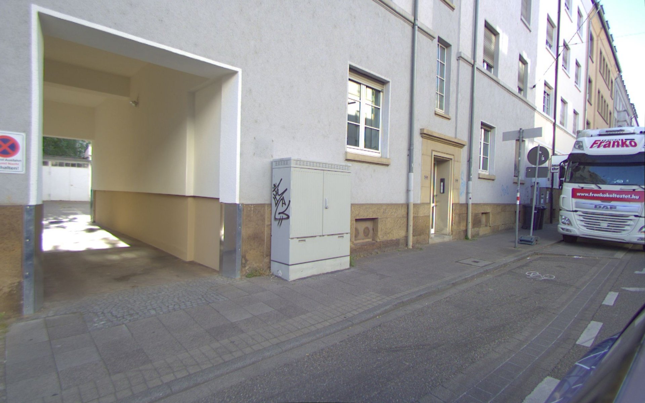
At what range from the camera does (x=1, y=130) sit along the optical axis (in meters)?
3.31

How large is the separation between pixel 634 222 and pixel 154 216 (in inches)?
516

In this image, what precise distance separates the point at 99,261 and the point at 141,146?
3.29 metres

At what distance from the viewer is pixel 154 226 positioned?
7.74m

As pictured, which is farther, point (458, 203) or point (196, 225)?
point (458, 203)

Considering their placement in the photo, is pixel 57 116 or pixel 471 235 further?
pixel 57 116

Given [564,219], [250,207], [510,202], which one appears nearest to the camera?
[250,207]

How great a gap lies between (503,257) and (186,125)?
287 inches

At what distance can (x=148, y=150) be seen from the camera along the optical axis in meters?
7.79

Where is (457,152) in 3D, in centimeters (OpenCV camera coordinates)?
(419, -131, 1008)

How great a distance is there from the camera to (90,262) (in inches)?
230

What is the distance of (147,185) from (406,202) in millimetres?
6212

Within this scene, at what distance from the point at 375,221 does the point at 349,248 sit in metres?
1.14

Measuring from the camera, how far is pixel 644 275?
6601mm

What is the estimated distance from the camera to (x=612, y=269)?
7101 mm

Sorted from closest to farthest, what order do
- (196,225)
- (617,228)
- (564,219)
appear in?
(196,225), (617,228), (564,219)

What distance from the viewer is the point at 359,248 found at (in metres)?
7.05

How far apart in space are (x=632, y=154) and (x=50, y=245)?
15.4 metres

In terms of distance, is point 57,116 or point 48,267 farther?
point 57,116

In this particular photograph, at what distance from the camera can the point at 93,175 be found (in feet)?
41.0

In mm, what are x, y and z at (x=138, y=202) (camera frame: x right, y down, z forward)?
(-4675, 119, 8672)

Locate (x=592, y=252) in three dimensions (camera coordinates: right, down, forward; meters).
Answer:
(7.31, 1.41, 8.89)

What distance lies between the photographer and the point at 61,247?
7.13m
